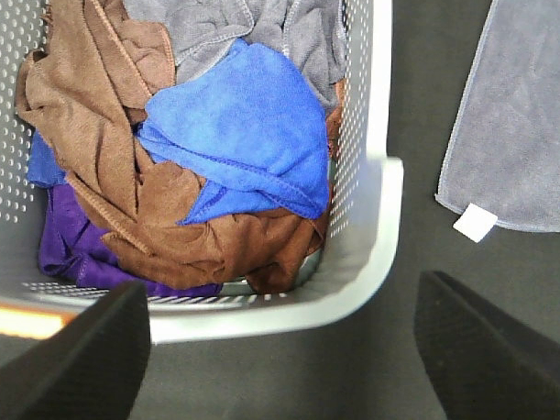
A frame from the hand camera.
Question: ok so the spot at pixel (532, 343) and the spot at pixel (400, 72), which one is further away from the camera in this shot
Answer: the spot at pixel (400, 72)

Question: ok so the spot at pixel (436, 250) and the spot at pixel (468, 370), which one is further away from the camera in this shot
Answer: the spot at pixel (436, 250)

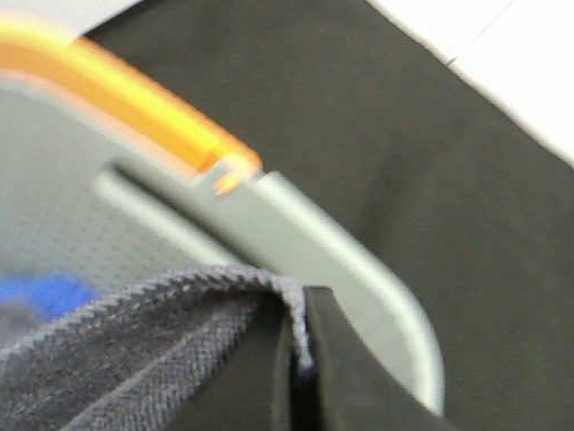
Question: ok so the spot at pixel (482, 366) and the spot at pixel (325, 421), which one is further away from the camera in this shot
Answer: the spot at pixel (482, 366)

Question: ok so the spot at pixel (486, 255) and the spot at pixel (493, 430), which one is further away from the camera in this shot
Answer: the spot at pixel (486, 255)

